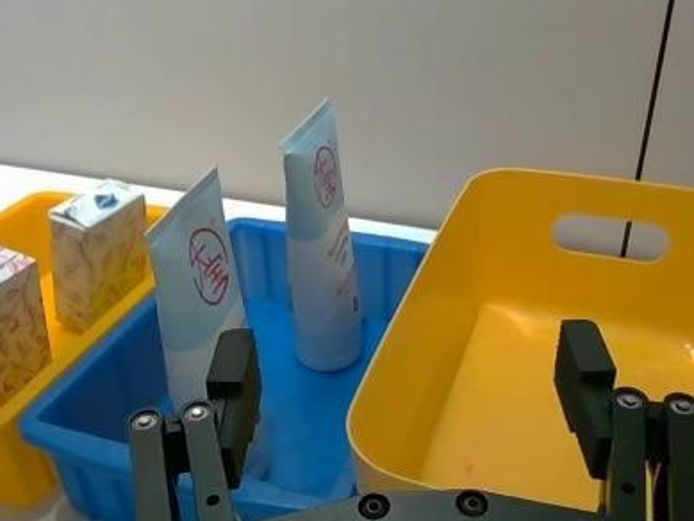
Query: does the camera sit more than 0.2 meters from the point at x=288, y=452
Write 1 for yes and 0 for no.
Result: 1
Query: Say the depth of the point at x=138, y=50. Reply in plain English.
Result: The z-distance from the camera to the point at x=138, y=50 is 0.646 meters.
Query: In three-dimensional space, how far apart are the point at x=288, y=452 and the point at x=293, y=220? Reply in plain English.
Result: The direct distance between the point at x=288, y=452 and the point at x=293, y=220 works out to 0.132 meters.
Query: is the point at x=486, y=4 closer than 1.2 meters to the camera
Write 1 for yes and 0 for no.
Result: 1
